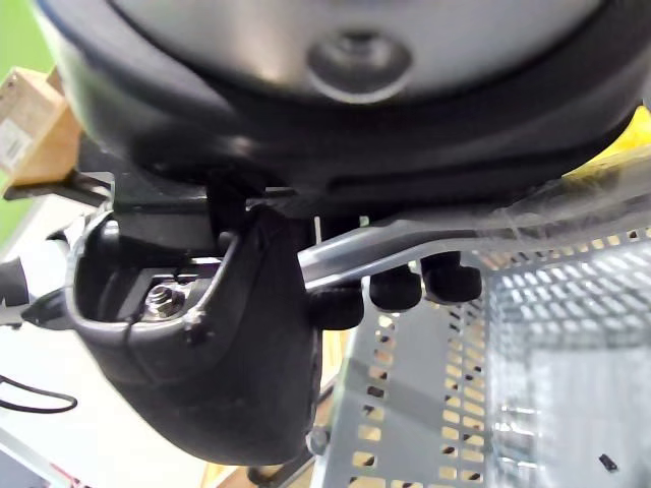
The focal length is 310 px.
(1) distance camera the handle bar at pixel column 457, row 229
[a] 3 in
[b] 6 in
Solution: a
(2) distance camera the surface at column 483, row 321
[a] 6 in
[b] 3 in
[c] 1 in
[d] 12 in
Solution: d
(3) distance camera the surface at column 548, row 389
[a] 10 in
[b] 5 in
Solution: a
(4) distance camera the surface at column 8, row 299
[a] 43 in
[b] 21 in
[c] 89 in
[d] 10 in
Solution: d
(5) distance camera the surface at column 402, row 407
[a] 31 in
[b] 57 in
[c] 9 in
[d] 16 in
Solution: c
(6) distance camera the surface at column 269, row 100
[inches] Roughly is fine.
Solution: 2 in.
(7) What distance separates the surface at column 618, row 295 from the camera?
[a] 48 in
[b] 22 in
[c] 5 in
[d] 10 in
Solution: d
